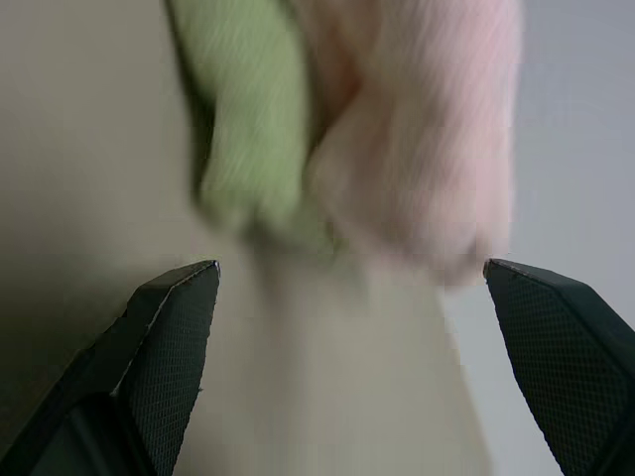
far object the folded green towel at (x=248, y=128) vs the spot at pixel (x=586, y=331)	The folded green towel at (x=248, y=128)
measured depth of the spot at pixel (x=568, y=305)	70 millimetres
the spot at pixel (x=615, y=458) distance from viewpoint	62 millimetres
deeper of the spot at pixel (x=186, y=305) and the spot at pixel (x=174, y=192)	The spot at pixel (x=174, y=192)
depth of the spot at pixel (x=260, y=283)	137 millimetres
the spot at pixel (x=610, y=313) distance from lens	69 millimetres
